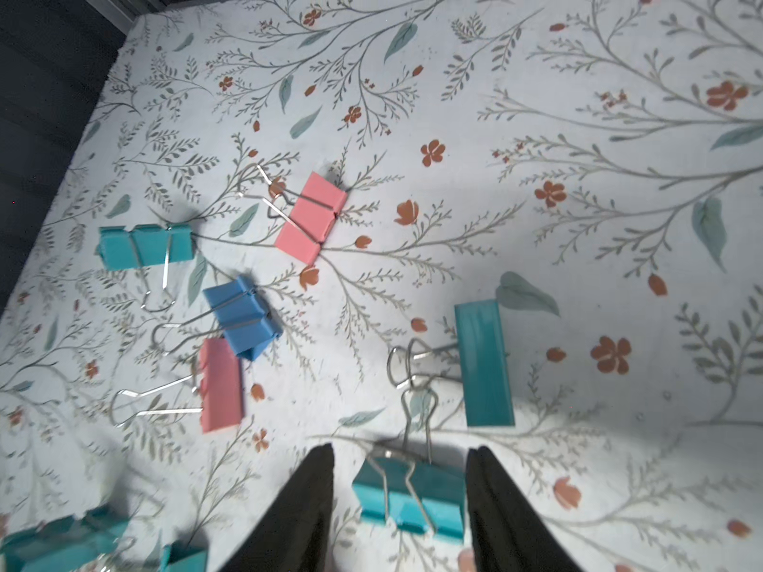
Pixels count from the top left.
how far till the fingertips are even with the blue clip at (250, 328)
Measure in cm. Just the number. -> 10.1
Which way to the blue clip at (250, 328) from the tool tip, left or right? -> left
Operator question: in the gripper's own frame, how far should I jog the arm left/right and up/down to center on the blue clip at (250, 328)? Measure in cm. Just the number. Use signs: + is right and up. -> (-9.5, -2.5)
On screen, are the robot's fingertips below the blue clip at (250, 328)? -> yes
